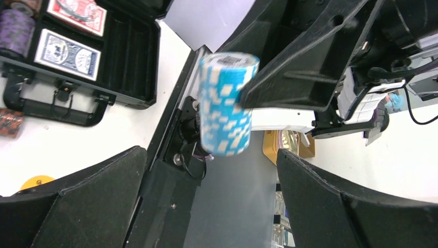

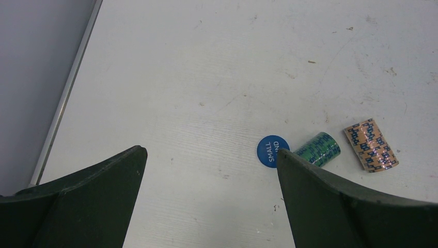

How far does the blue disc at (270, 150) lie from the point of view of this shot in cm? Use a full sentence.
The depth of the blue disc at (270, 150) is 33.6 cm.
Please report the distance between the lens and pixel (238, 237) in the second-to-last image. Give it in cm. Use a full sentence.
The range from the camera to pixel (238, 237) in the second-to-last image is 63.8 cm.
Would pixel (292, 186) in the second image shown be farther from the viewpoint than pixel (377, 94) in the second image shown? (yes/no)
no
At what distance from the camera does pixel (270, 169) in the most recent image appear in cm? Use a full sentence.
The range from the camera to pixel (270, 169) in the most recent image is 33.2 cm.
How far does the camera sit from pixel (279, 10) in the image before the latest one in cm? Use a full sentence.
By my estimate, pixel (279, 10) in the image before the latest one is 18.4 cm from the camera.
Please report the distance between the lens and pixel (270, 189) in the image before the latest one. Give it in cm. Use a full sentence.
Looking through the camera, pixel (270, 189) in the image before the latest one is about 82.5 cm away.
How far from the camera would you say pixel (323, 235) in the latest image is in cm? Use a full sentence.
Relative to the camera, pixel (323, 235) in the latest image sits at a depth of 8.2 cm.
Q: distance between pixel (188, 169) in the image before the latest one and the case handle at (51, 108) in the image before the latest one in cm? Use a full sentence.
Taking depth into account, pixel (188, 169) in the image before the latest one and the case handle at (51, 108) in the image before the latest one are 29.4 cm apart.
